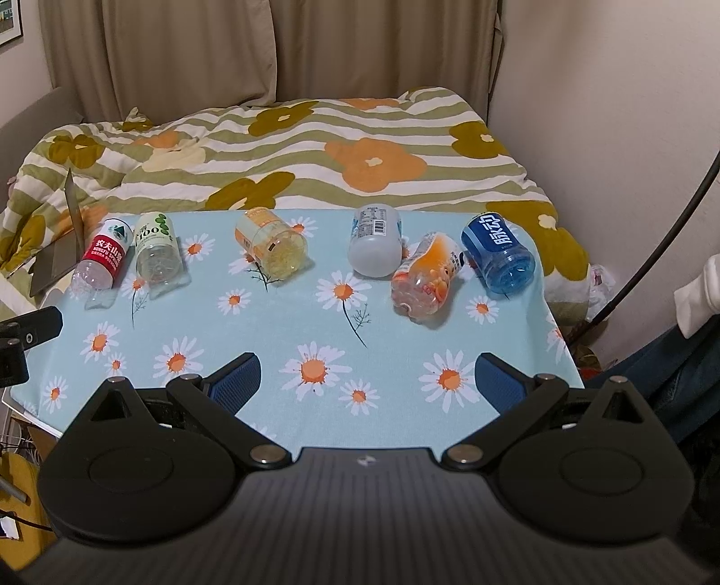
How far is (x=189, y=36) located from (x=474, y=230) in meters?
1.482

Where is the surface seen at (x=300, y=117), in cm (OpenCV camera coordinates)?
(-22.3, -56.2, 105.9)

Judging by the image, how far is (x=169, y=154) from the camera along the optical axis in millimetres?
945

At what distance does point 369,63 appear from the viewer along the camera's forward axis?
1266 mm

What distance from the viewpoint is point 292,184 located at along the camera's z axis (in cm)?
78.3

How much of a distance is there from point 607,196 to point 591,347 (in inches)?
16.64

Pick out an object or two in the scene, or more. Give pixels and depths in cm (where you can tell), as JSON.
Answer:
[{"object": "wall", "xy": [630, 113], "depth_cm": 54.5}, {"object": "cable", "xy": [653, 252]}]

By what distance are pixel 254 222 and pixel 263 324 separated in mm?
119

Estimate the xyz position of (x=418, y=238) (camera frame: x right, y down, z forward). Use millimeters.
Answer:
(72, -54, 442)

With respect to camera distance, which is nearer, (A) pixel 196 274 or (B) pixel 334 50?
(A) pixel 196 274

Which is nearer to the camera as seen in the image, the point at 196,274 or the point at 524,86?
the point at 196,274

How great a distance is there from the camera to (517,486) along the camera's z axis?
0.045 m

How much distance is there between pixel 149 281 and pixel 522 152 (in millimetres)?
1237

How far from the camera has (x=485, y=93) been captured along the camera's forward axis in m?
1.259

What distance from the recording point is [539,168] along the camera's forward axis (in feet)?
3.300

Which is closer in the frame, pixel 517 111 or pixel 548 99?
pixel 548 99

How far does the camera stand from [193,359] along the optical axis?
0.316 metres

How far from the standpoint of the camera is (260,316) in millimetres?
356
